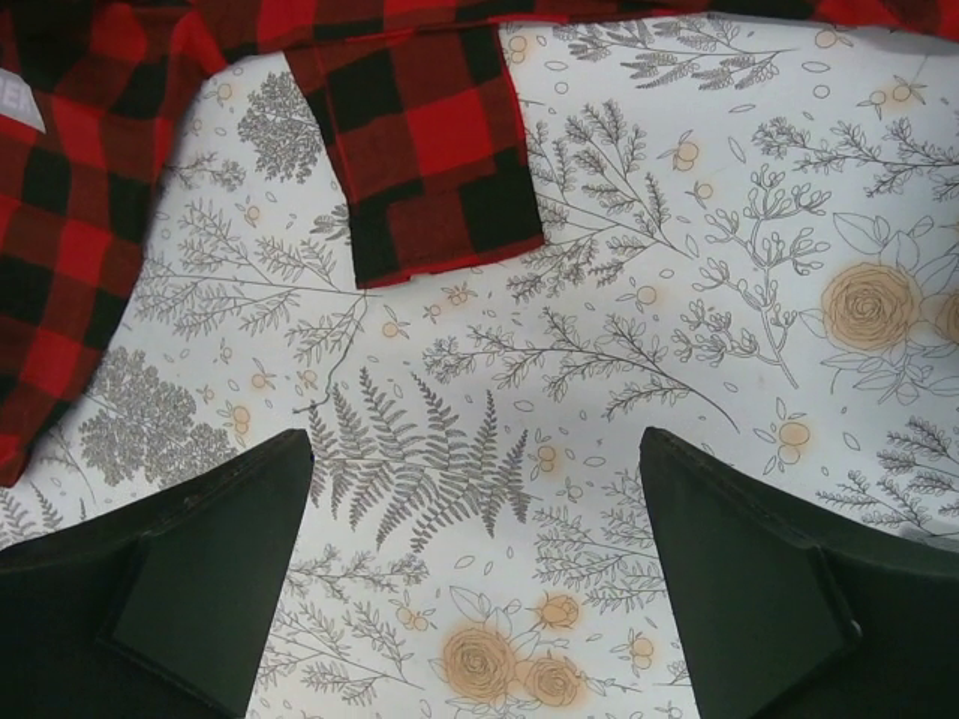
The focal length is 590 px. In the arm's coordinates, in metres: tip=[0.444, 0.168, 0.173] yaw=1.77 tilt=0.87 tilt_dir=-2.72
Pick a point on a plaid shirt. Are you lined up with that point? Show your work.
Plaid shirt: at (421, 131)
Going straight down, the gripper lands at: (557, 395)
Gap right in the picture ≈ -0.067 m
Gap up in the picture ≈ 0.136 m
Picture right, in the arm's axes = (cos(yaw), sin(yaw)) = (cos(1.77), sin(1.77)) = (-0.198, 0.980)
Picture up, in the arm's axes = (-sin(yaw), cos(yaw)) = (-0.980, -0.198)
Move = gap right × picture right + gap up × picture up = -0.067 × (-0.198, 0.980) + 0.136 × (-0.980, -0.198) = (-0.120, -0.093) m
New position = tip + move = (0.444, 0.168) + (-0.120, -0.093) = (0.324, 0.075) m
Distance to move = √((-0.120)² + (-0.093)²) = 0.152 m
Lined up (within 0.02 m)? 0.152 ≥ 0.02, so no
